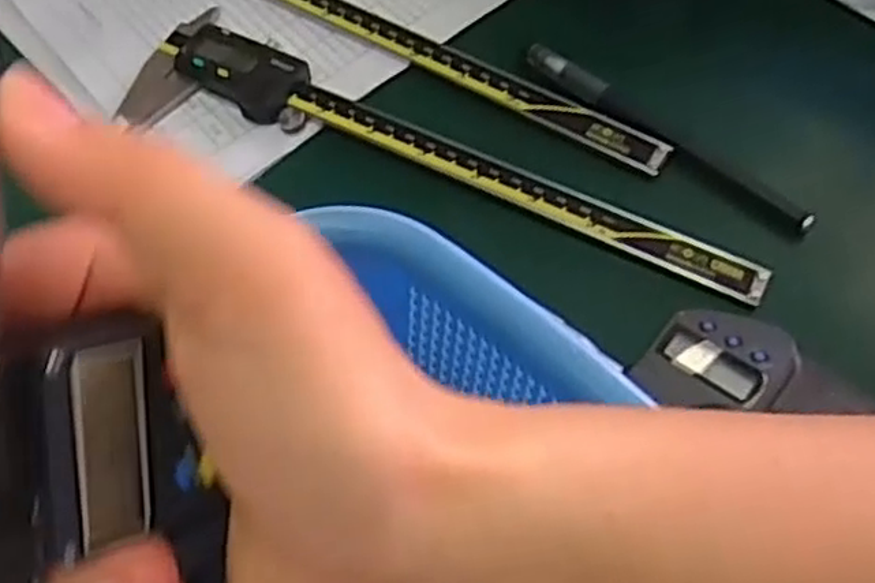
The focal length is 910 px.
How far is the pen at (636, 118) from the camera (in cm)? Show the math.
Opposite edges: (527, 54), (814, 222)
True size across the view ≈ 13.8 cm
Size in the image = √((814 - 527)² + (222 - 54)²) = 333 px
Depth = focal length × true size / size in the image = 910 × 13.8 / 333 = 37.7 cm
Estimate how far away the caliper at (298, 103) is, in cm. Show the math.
Opposite edges: (131, 85), (772, 272)
True size across the view ≈ 27.5 cm
Size in the image = √((772 - 131)² + (272 - 85)²) = 668 px
Depth = focal length × true size / size in the image = 910 × 27.5 / 668 = 37.5 cm
